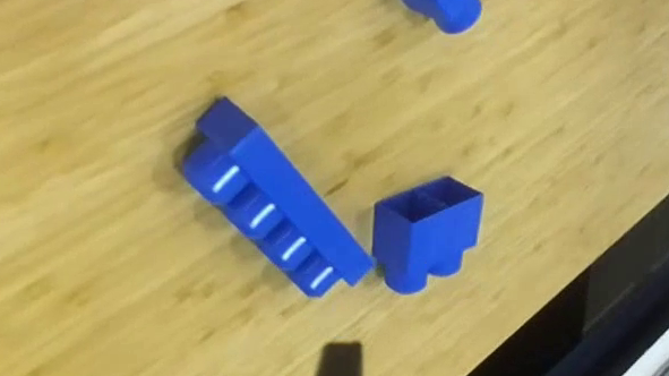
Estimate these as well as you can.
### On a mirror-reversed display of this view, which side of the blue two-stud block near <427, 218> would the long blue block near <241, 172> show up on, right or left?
Right

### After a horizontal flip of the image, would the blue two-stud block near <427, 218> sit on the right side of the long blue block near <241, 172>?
No

